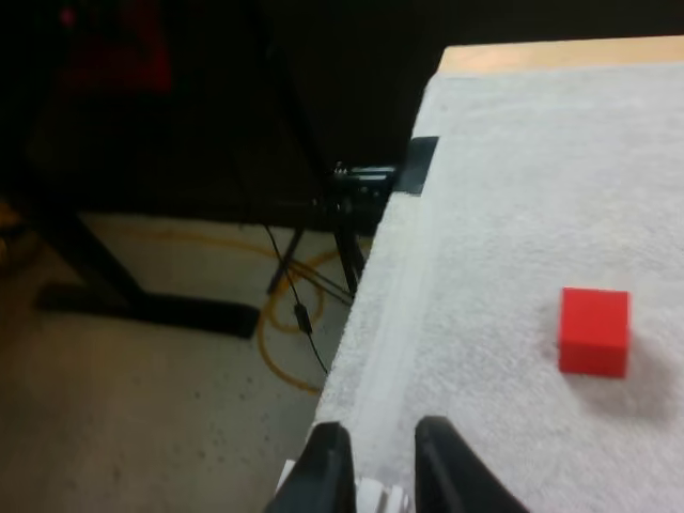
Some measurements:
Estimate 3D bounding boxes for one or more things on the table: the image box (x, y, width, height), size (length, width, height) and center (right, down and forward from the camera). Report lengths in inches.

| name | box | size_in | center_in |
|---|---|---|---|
| red cube | [559, 287, 70, 90] | [1.6, 1.5, 1.6] | [6.1, 1.9, 15.6] |

